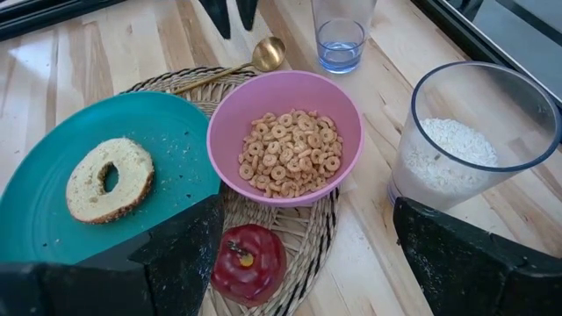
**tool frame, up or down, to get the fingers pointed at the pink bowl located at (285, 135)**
down

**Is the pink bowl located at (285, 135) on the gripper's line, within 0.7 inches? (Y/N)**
N

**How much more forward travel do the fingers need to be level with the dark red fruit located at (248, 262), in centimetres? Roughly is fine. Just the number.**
9

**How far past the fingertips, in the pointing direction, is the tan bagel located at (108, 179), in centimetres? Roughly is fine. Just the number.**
21

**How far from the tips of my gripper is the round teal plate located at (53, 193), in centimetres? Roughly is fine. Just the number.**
38

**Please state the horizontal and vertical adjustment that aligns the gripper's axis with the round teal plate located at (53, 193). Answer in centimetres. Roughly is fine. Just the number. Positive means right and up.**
-29, -10

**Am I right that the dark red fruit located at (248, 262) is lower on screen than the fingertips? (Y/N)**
Y

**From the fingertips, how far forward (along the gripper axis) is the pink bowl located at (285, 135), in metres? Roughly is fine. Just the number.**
0.21

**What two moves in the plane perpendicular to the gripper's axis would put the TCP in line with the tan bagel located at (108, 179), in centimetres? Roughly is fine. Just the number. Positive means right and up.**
-22, -8

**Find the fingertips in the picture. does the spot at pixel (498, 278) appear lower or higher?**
lower

